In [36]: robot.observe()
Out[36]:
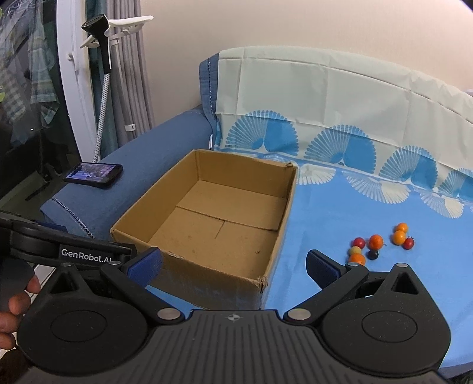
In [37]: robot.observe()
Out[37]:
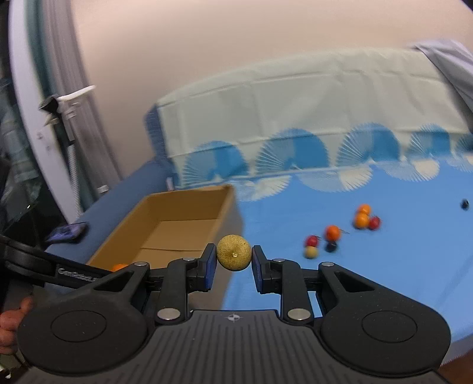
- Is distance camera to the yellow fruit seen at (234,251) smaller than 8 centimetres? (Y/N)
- N
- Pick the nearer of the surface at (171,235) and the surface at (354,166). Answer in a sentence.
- That would be the surface at (171,235).
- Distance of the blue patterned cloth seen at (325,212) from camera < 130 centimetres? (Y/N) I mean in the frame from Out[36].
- Y
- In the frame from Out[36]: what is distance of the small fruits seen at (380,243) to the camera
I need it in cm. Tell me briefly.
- 43.1 centimetres or so.
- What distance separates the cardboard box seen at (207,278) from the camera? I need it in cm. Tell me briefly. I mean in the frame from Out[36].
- Roughly 30.4 centimetres from the viewpoint.
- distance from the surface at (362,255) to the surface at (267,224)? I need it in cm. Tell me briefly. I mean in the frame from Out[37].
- roughly 27.3 centimetres
